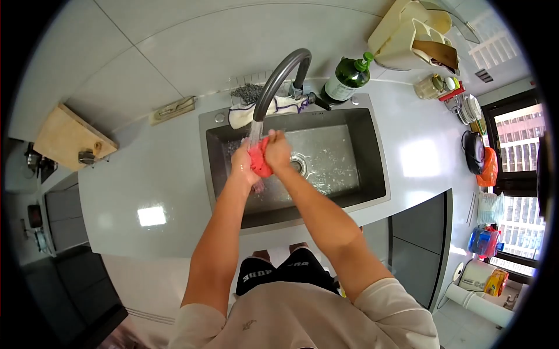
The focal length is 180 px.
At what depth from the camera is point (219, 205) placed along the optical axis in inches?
15.19

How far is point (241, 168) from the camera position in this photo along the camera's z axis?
1.416ft

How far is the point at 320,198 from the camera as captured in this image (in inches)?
15.31

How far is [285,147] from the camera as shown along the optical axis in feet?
1.57

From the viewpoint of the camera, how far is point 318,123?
791mm

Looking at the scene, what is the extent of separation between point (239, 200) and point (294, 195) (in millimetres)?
128

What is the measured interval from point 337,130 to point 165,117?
75.3 centimetres

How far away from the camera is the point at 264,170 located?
471mm

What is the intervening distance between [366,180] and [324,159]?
224 millimetres

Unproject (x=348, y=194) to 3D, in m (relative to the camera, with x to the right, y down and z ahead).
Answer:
(0.337, 0.086, 0.814)

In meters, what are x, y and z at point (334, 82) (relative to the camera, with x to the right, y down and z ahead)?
(0.176, -0.295, 0.489)

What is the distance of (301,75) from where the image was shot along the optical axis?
1.296ft

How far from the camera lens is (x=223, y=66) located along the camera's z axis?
0.55 meters

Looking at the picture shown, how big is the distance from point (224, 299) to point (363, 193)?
734 millimetres

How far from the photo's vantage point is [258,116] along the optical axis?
1.021 ft

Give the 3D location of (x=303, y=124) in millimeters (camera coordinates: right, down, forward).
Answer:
(114, -237, 786)

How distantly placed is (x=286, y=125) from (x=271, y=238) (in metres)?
1.09
